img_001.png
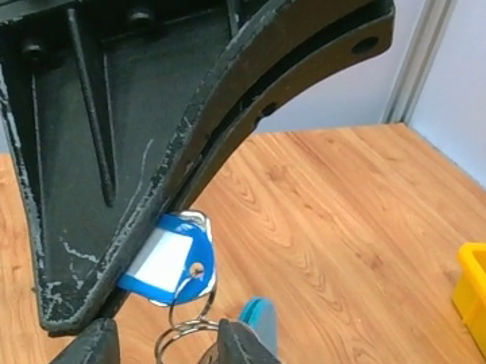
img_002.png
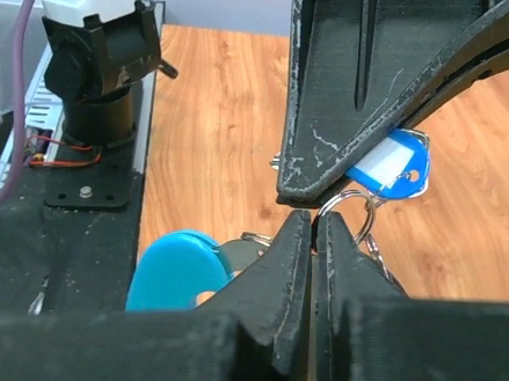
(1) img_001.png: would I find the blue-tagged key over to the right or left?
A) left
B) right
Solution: A
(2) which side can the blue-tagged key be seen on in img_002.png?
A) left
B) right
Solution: B
